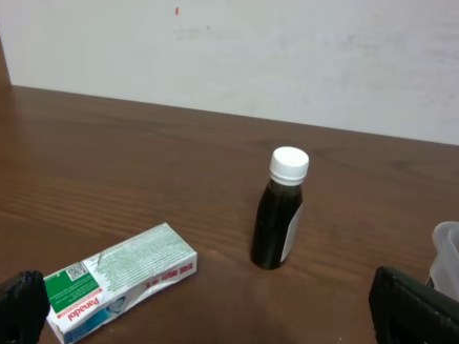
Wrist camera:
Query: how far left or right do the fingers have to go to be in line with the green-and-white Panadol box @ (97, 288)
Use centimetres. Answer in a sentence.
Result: Measured sideways from the fingers, the position of the green-and-white Panadol box is 7.7 centimetres to the left.
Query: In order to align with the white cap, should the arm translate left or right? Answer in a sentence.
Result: To grasp the white cap, the jaws have to slide right.
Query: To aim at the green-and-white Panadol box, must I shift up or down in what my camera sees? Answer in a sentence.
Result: To be aimed dead at the green-and-white Panadol box, I should move in my camera view down.
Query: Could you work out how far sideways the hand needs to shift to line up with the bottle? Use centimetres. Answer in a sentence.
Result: The off-center distance of the bottle from the gripper centerline is 6.6 centimetres to the right.
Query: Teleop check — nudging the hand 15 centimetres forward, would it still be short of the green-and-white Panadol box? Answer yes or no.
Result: no
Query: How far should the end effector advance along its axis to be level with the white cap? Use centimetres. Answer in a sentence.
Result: Along where the gripper points, the separation between its tips and the white cap is 17.6 centimetres.
